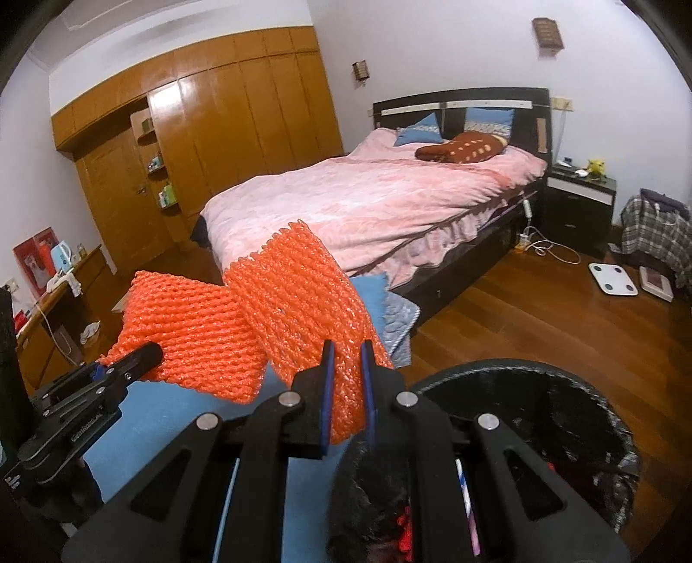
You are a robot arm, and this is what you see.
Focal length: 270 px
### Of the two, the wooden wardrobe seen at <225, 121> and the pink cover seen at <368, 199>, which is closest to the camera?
The pink cover

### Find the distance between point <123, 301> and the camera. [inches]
56.6 in

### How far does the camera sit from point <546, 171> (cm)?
120.0 cm

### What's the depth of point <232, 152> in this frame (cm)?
262.6 cm

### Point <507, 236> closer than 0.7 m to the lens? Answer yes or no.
No

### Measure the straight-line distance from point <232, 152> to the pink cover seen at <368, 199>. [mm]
2542 mm

